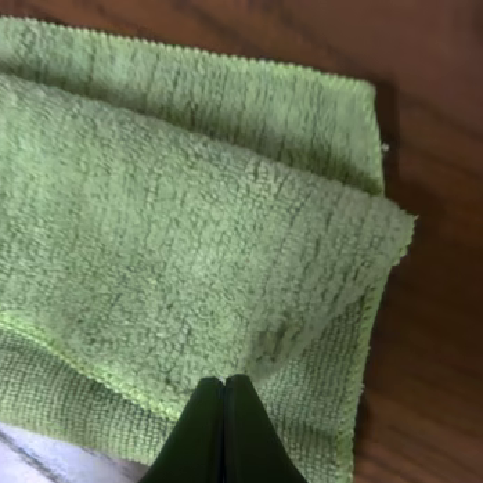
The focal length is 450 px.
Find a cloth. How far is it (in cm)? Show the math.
Pixel: (92, 226)
Endpoints: (38, 431), (110, 36)
Size in pixels = √((110 - 38)² + (431 - 36)²) = 402 px
Physical size ≈ 12.8 cm
Depth = focal length × physical size / size in pixels = 450 × 12.8 / 402 = 14.3 cm
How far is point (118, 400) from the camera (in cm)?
13.7
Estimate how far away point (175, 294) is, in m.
0.134
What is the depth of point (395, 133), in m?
0.137
